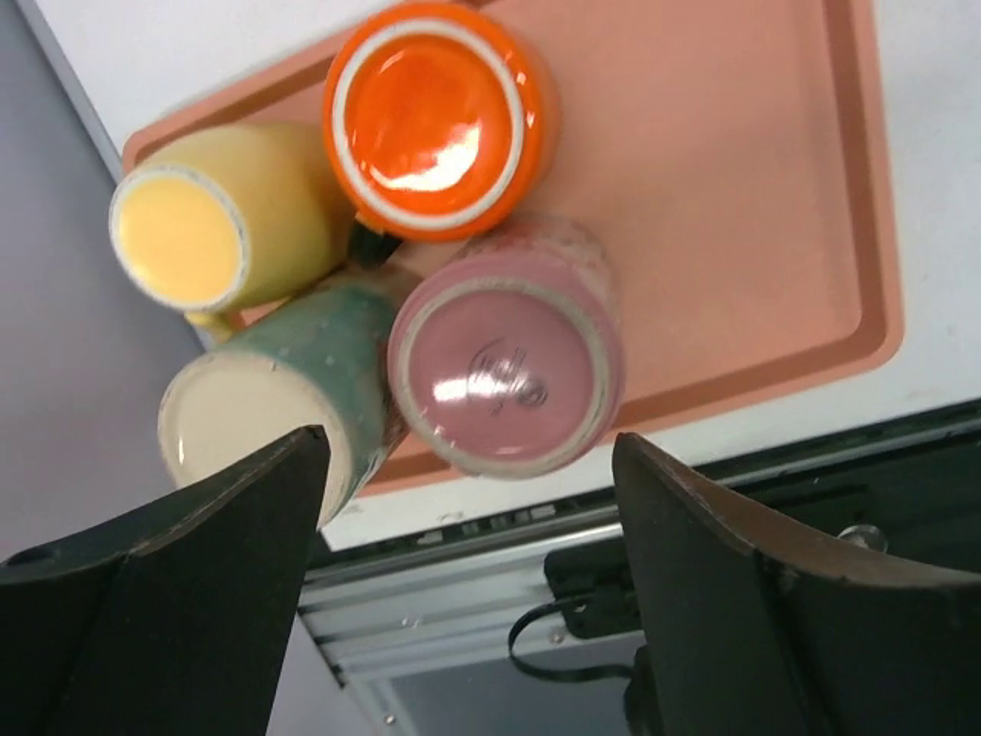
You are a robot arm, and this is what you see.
For a loop over y counting down from height-1 in top-left-origin pixel coordinates, which is reached first, the orange mug or the yellow cup? Answer: The yellow cup
If someone wants to set a spoon beside the yellow cup on the same side as the gripper, which side, right or left, in the camera's view should they use? Answer: Right
Which way must the camera pan, left or right, for the yellow cup to leave the frame without ever passing the middle? Answer: Right
In a left-to-right scan of the image, is the tray at 724,161 met after or before the midpoint? Answer: After
